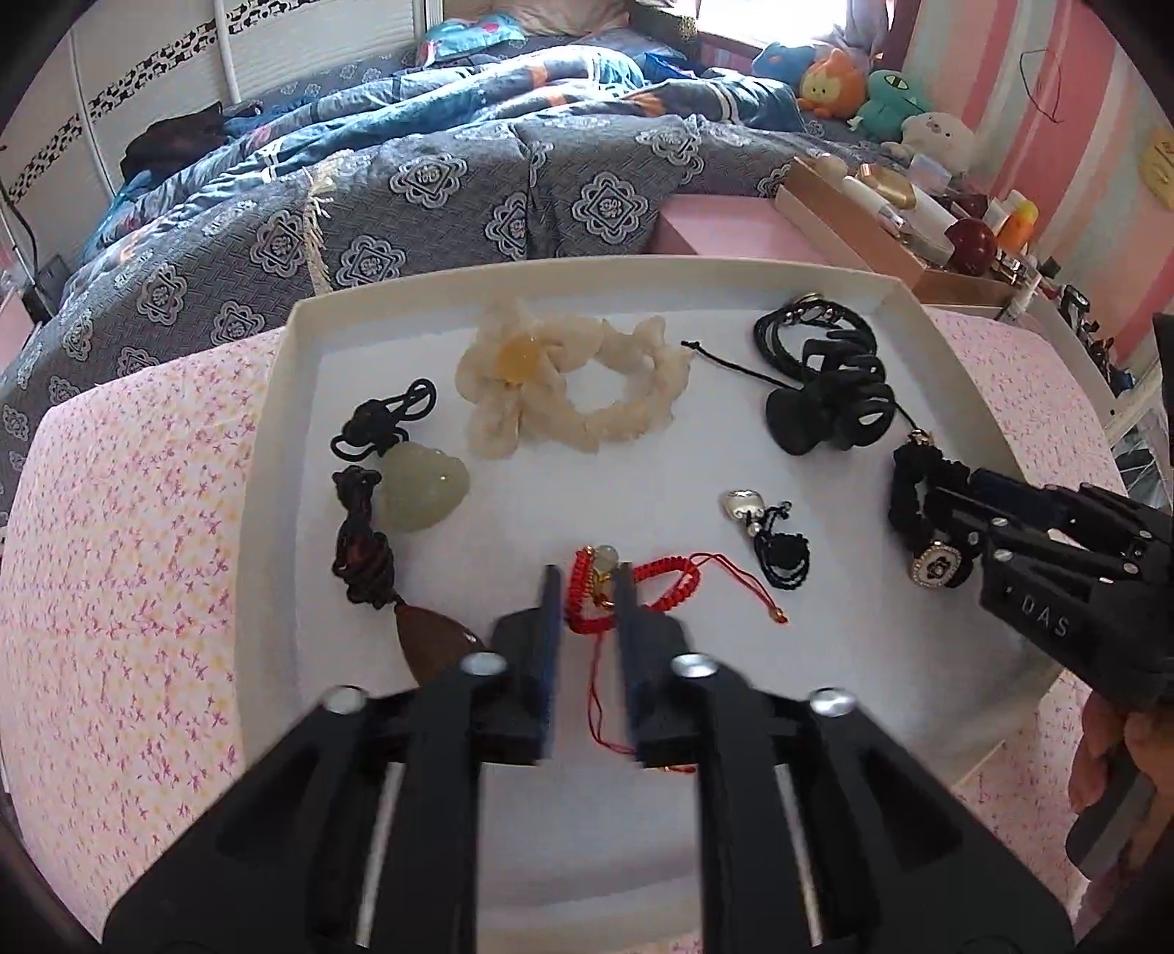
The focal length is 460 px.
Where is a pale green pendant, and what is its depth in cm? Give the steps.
Position in the image: (422, 488)
Opposite edges: (419, 530), (426, 447)
Apparent size = √((426 - 419)² + (530 - 447)²) = 83 px
True size ≈ 2.9 cm
Distance = focal length · true size / apparent size = 460 · 2.9 / 83 = 16.1 cm
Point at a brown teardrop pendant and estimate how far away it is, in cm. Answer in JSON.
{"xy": [434, 641], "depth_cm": 12.3}
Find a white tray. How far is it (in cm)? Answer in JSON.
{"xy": [588, 842], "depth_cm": 10.3}
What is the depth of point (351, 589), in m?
0.127
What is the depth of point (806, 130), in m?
0.641
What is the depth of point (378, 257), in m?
0.423
